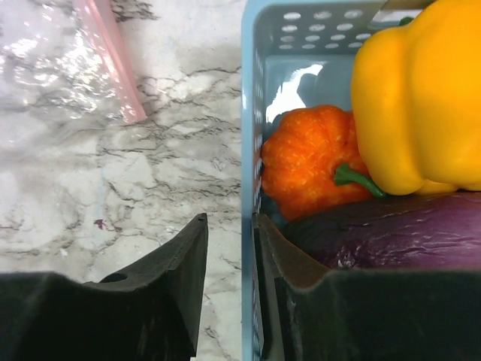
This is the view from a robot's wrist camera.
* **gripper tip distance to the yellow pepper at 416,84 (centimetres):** 10.3
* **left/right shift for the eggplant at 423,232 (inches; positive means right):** 3.3
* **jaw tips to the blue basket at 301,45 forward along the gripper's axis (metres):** 0.103
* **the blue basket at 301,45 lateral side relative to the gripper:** right
